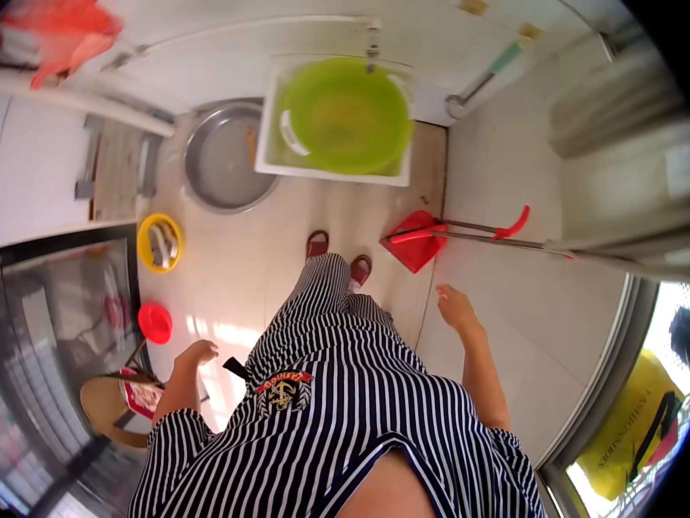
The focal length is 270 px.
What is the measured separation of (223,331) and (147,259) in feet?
1.971

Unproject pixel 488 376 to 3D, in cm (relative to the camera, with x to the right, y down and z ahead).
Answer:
(24.8, 19.2, 36.7)

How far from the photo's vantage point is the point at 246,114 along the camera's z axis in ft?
3.410

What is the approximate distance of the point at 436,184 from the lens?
3.976 feet

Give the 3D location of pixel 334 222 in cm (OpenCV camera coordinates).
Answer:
(-4.9, -17.0, 123.7)

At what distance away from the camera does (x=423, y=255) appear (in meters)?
1.239

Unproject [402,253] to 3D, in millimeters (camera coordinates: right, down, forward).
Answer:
(271, -26, 1237)

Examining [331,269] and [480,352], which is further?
[331,269]

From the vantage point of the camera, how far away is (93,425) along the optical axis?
73.6cm

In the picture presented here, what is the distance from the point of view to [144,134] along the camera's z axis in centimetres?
96.1

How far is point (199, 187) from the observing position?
1.089 m

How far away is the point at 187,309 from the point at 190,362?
1074 millimetres

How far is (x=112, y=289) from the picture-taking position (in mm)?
1210

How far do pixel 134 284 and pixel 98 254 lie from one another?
354 millimetres

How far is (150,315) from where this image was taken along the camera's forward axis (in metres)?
1.317

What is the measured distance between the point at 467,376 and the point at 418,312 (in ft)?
2.982

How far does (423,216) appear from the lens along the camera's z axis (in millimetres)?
1156

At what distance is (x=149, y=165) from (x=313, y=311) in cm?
128.4

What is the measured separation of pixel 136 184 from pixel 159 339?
3.236 ft
